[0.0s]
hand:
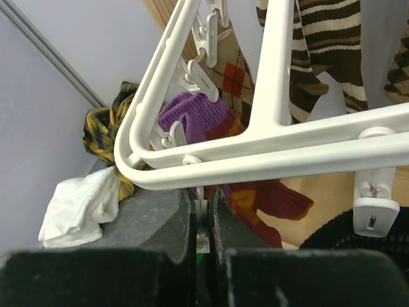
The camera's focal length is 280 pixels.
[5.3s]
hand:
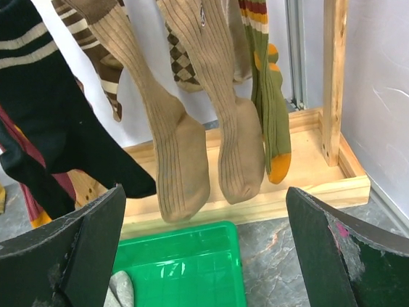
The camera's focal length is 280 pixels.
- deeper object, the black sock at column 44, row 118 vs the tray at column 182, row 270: The tray
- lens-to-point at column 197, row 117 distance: 77.0 cm
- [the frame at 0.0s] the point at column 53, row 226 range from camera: 72.9 cm
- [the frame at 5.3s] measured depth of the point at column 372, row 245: 7.3 cm
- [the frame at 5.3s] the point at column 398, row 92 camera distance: 40.0 cm
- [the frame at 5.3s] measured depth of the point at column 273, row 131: 36.2 cm
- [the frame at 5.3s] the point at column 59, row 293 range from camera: 8.4 cm
